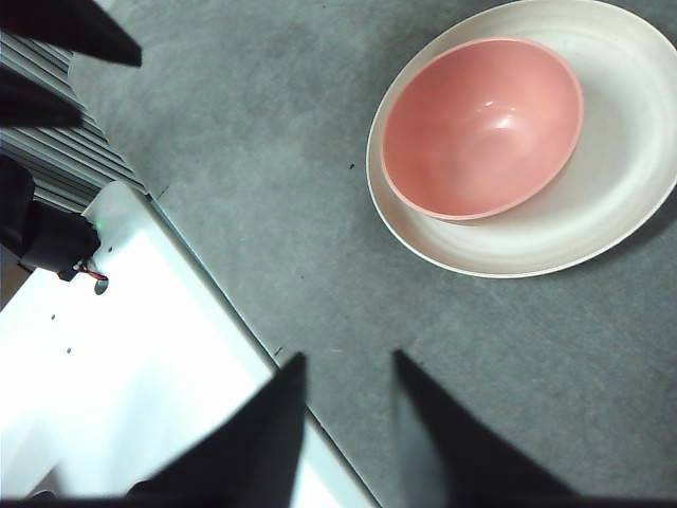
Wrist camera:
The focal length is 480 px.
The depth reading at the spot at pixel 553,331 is 11.3 inches.
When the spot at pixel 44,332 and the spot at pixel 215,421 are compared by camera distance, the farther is the spot at pixel 44,332.
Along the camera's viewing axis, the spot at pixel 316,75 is 17.3 inches out.
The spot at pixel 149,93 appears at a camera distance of 21.6 inches.
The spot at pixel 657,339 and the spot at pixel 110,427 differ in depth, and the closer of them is the spot at pixel 657,339.
